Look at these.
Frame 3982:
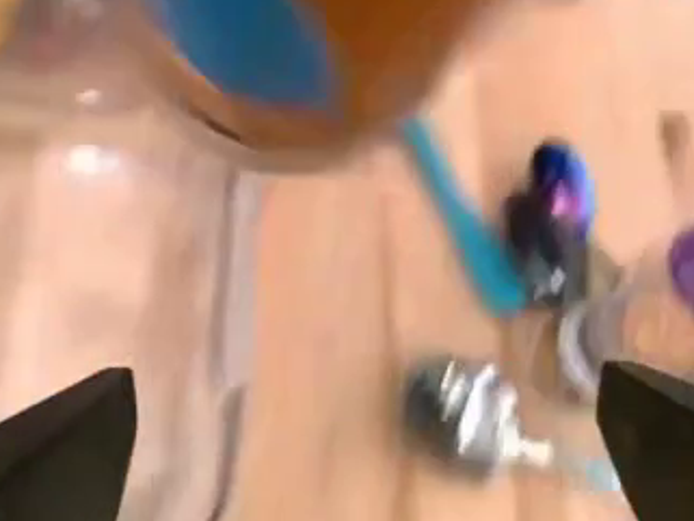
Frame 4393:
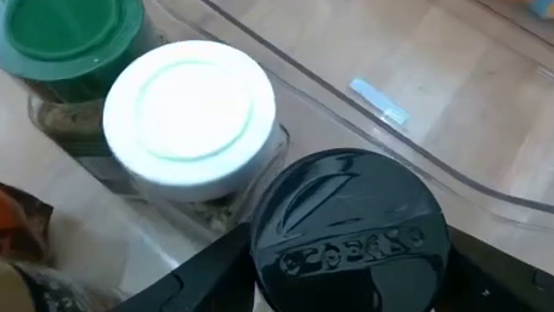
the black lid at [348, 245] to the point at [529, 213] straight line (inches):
7
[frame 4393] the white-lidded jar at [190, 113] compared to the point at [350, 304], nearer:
point at [350, 304]
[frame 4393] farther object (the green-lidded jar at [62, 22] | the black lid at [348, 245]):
green-lidded jar
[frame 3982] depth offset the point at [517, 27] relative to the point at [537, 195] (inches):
2
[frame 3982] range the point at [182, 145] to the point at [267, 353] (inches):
4
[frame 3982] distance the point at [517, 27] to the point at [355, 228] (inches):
5
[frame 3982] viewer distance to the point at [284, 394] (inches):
10
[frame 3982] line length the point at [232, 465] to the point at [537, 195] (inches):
6
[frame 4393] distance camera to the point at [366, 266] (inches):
3
